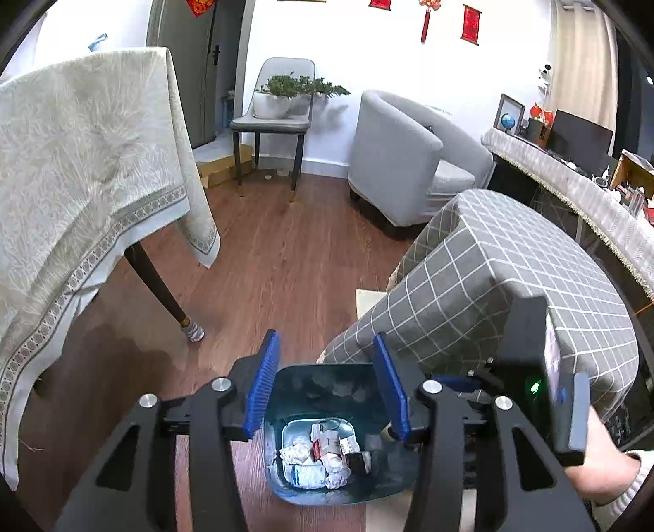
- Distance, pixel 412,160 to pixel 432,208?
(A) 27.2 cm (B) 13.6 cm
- (A)
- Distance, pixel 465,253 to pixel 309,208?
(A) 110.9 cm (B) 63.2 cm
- (A)
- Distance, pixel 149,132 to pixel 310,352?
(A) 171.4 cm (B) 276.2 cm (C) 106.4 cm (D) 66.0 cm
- (D)
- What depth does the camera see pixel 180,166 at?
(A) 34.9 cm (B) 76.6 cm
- (A)
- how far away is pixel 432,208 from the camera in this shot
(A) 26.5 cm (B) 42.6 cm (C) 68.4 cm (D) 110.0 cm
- (D)
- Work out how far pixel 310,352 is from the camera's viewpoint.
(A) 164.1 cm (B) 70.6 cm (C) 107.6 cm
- (B)
